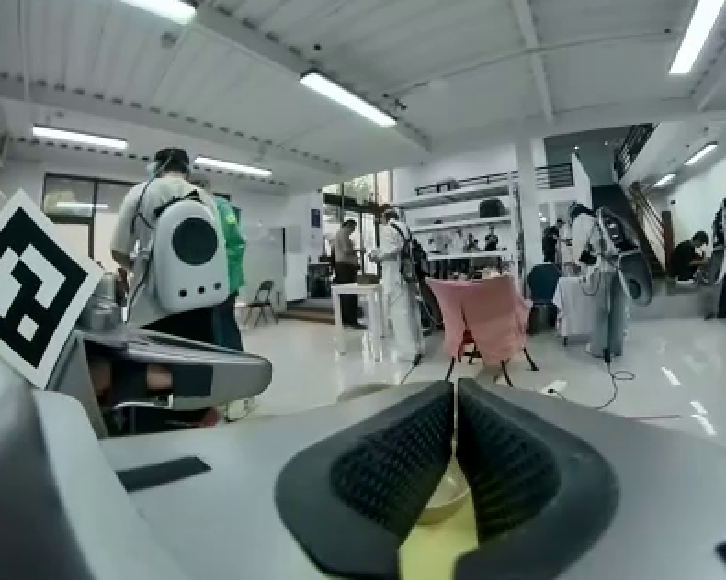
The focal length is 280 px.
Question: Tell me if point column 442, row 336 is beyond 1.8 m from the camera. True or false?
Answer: true

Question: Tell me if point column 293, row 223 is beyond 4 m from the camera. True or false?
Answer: true

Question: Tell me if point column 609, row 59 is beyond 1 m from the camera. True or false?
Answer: true

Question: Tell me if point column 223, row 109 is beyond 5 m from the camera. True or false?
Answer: false

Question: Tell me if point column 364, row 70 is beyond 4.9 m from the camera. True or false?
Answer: false

